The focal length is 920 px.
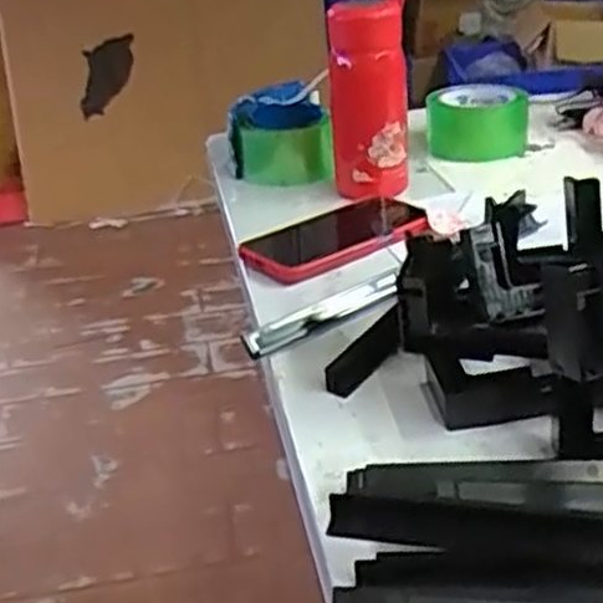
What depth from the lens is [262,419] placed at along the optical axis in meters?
1.827

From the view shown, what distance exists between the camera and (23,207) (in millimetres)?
2682

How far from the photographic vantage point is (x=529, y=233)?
0.751 meters

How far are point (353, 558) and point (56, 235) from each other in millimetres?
2309

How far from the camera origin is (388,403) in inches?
22.74

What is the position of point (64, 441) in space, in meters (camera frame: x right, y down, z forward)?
(-0.457, 0.270, 1.799)

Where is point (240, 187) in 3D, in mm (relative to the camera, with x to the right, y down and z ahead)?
(-61, -114, 916)

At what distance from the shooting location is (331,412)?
1.857ft

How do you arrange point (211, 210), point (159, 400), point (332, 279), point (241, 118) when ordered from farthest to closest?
point (211, 210) > point (159, 400) > point (241, 118) > point (332, 279)

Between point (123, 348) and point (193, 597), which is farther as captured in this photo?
point (123, 348)

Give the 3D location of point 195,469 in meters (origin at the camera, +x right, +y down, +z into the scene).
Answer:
(-0.195, 0.310, 1.724)

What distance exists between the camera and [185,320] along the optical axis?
7.253 feet

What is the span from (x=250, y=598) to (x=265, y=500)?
0.688 feet

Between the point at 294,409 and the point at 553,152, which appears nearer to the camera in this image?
the point at 294,409

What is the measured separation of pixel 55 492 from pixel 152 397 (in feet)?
1.089

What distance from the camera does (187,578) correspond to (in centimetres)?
148.6

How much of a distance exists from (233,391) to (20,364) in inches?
19.76

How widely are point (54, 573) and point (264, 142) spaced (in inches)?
35.97

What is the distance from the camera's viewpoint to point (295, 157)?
2.994 feet

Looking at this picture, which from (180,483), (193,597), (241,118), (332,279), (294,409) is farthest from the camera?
(180,483)

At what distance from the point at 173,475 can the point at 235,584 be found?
303 millimetres

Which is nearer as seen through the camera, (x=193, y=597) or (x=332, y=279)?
(x=332, y=279)

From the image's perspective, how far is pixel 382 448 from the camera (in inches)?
20.75
